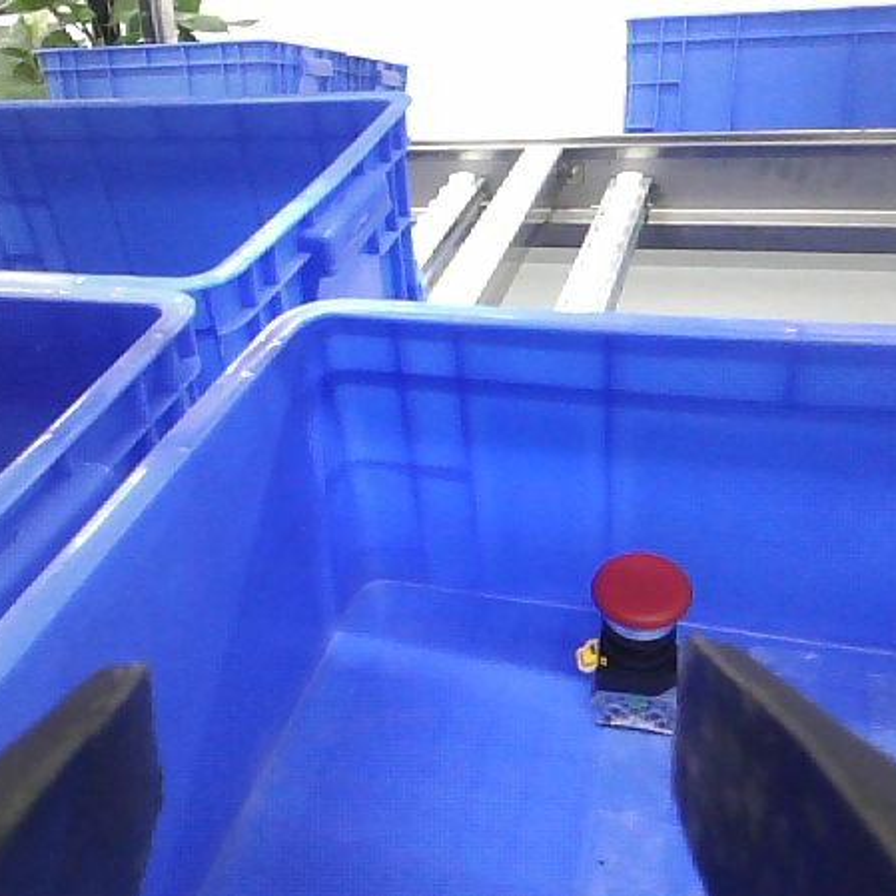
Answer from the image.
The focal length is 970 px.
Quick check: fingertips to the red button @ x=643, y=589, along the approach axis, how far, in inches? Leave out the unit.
9.2
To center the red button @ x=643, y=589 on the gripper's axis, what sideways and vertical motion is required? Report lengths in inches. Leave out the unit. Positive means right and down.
3.6, 4.2
